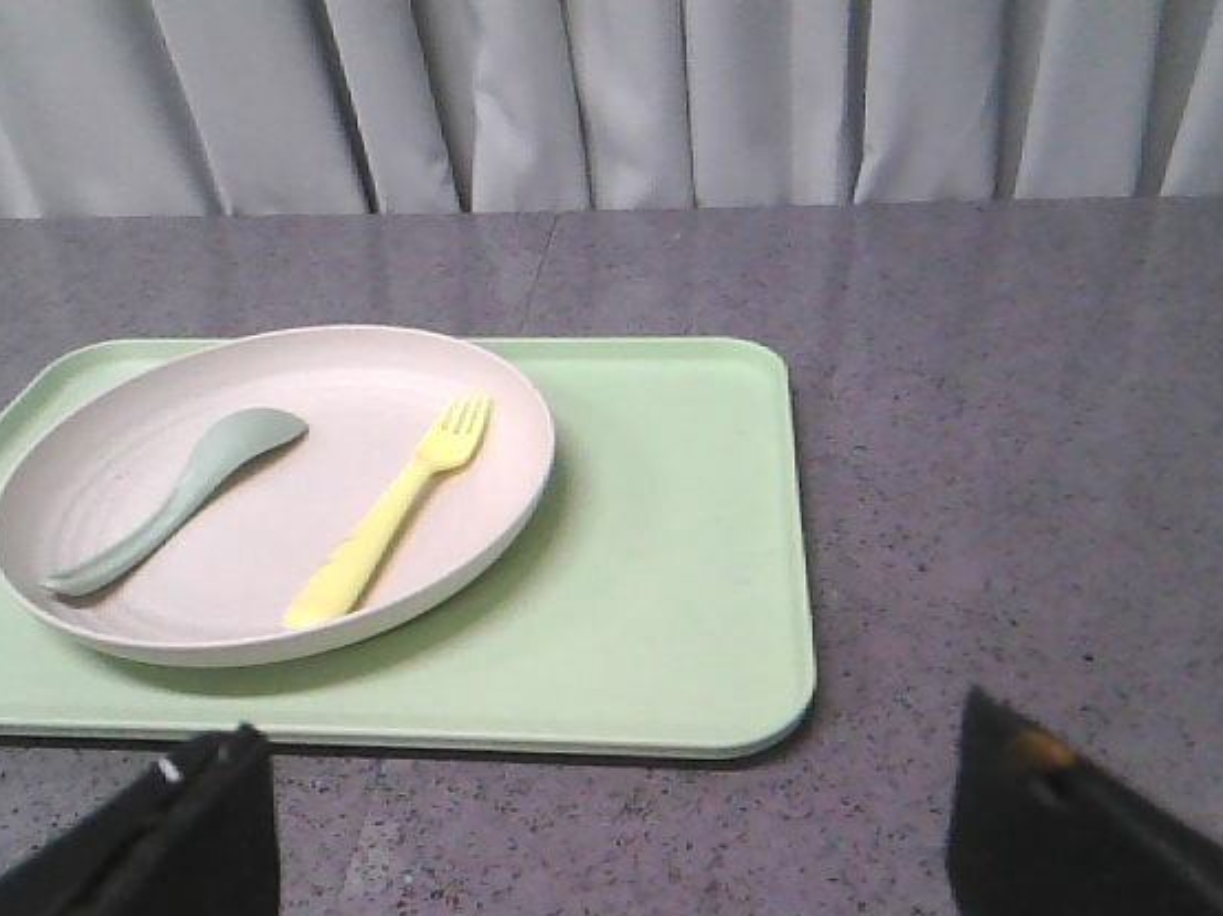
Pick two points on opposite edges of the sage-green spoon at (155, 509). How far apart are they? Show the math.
Real size ≈ 12.6 cm
Endpoints: (54, 590), (281, 411)
Size in the image = √((281 - 54)² + (590 - 411)²) = 289 px
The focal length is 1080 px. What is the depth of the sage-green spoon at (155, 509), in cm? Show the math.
Distance from the camera = focal length × real size / size in the image = 1080 × 12.6 / 289 = 47.1 cm
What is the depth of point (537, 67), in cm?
67.8
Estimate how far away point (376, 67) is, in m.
0.685
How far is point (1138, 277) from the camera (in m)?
0.598
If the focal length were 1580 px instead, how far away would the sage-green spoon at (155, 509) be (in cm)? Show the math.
Distance from the camera = focal length × real size / size in the image = 1580 × 12.6 / 289 = 68.9 cm
